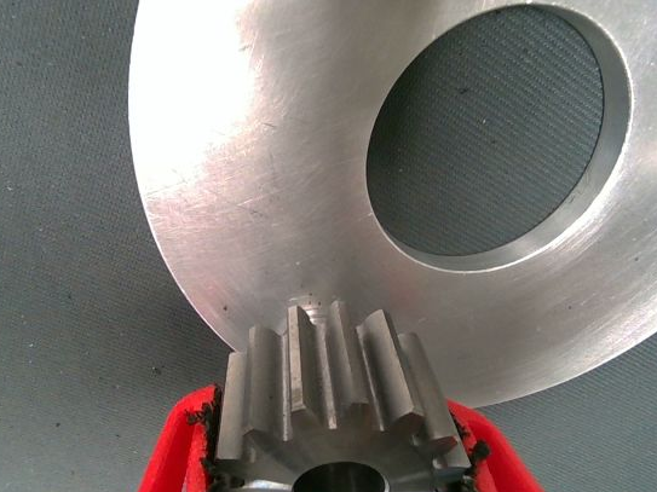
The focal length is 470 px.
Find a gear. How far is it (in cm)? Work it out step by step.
Location: (341, 452)
Edge pixels: (218, 448), (448, 410)
Span in pixels = √((448 - 218)² + (448 - 410)²) = 233 px
Actual span ≈ 3.7 cm
Distance from the camera = focal length × actual span / span in pixels = 470 × 3.7 / 233 = 7.5 cm
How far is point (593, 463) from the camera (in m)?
0.154
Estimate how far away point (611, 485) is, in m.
0.161
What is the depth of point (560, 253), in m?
0.102
